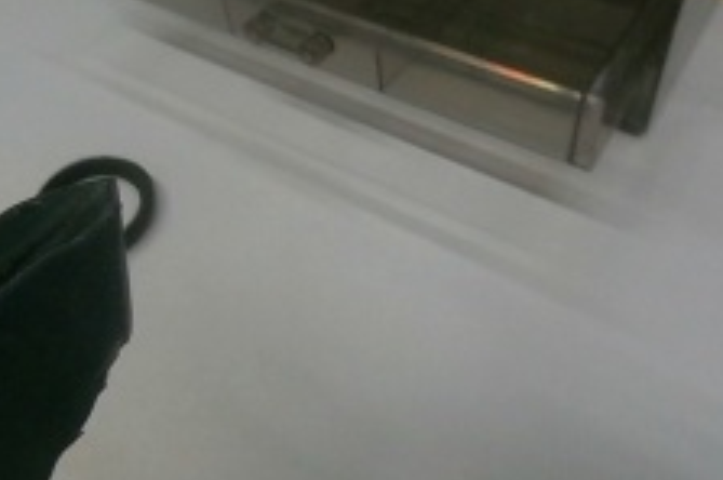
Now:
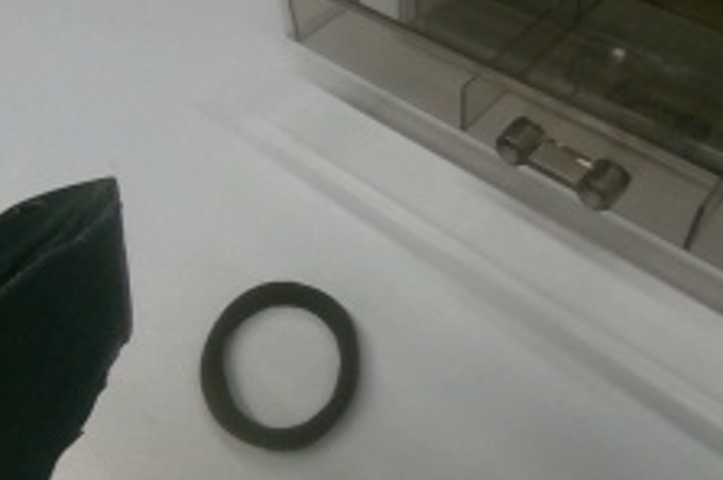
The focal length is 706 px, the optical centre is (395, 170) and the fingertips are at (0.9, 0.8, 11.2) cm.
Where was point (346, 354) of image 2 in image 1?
[145, 198]
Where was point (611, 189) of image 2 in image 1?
[319, 50]
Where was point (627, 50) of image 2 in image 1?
out of view
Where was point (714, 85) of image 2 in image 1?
out of view
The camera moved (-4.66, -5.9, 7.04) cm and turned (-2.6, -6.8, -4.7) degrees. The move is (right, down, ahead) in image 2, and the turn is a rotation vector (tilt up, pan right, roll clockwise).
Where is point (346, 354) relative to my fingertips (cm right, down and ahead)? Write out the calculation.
Match in image 1: (145, 198)
Lens distortion: small
Without the rotation = (145, 198) rotated by (2.6, 6.8, 4.7) degrees = (236, 149)
Disparity in y = 149 − 354 = -205 px
Pixels from centre = 149 − 170 = -21 px
Depth = (focal length × move down − pixels from centre × move ahead) ÷ disparity = (706 × (-5.9) − (-21) × 7.04) ÷ (-205) = (-4165.4 − (-147.84)) ÷ (-205) = -4017.56 ÷ (-205) = 19.6 cm
Right of the camera = (x − centre x) × depth ÷ focal length = (346 − 395) × 19.6 ÷ 706 = -1.4 cm
Down from the camera = (y − centre y) × depth ÷ focal length = (354 − 170) × 19.6 ÷ 706 = 5.1 cm
Offset = (right, down, depth) − fingertips = (-1.4, 5.1, 19.6) − (0.9, 0.8, 11.2) = (-2.3, 4.3, 8.4) cm
Is that point where the fingertips would close? no
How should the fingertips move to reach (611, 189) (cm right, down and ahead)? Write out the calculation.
Match in image 1: (319, 50)
Lens distortion: small
Without the rotation = (319, 50) rotated by (2.6, 6.8, 4.7) degrees = (414, 15)
Disparity in x = 414 − 611 = -197 px
Pixels from centre = 414 − 395 = 19 px
Depth = (focal length × move right − pixels from centre × move ahead) ÷ disparity = (706 × (-4.66) − 19 × 7.04) ÷ (-197) = (-3289.96 − 133.76) ÷ (-197) = -3423.72 ÷ (-197) = 17.4 cm
Right of the camera = (x − centre x) × depth ÷ focal length = (611 − 395) × 17.4 ÷ 706 = 5.3 cm
Down from the camera = (y − centre y) × depth ÷ focal length = (189 − 170) × 17.4 ÷ 706 = 0.5 cm
Offset = (right, down, depth) − fingertips = (5.3, 0.5, 17.4) − (0.9, 0.8, 11.2) = (4.4, -0.3, 6.2) cm
Is that point where the fingertips would close? no
